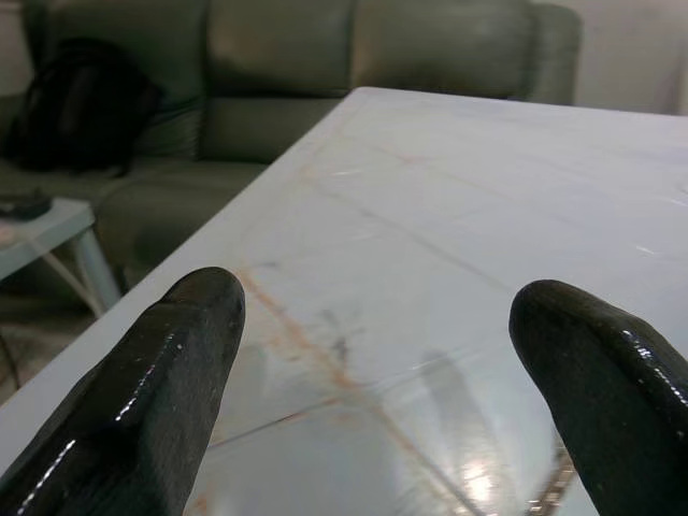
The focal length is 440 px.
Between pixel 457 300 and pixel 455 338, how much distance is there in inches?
1.19

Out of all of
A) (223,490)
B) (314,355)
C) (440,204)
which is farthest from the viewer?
(440,204)

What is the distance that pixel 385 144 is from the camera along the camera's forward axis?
471mm

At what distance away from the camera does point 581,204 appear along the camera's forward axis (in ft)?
1.127

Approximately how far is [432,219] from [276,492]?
217 mm

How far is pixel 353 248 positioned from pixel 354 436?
135mm

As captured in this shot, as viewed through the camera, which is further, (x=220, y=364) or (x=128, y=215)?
(x=128, y=215)

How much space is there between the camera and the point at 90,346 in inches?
7.07

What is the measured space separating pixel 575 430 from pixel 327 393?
107mm

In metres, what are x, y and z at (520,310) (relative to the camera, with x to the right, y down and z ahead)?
(0.039, 0.012, 0.097)

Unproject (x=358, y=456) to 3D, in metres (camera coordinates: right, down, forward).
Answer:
(0.004, 0.069, 0.148)

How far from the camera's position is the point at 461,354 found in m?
0.190

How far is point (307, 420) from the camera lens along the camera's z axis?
0.160 metres

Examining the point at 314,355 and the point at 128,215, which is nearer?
the point at 314,355

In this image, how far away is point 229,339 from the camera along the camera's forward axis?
92 mm

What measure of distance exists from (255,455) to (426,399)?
0.218 ft

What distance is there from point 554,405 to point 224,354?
0.067 metres

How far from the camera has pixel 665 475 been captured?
2.35 inches

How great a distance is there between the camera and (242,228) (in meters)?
0.293

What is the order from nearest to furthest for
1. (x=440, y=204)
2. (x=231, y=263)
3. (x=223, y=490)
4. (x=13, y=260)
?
(x=223, y=490) < (x=231, y=263) < (x=440, y=204) < (x=13, y=260)

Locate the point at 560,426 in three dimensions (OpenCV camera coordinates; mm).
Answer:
(42, 34, 85)

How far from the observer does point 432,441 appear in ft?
0.501

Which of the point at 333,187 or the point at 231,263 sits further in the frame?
the point at 333,187
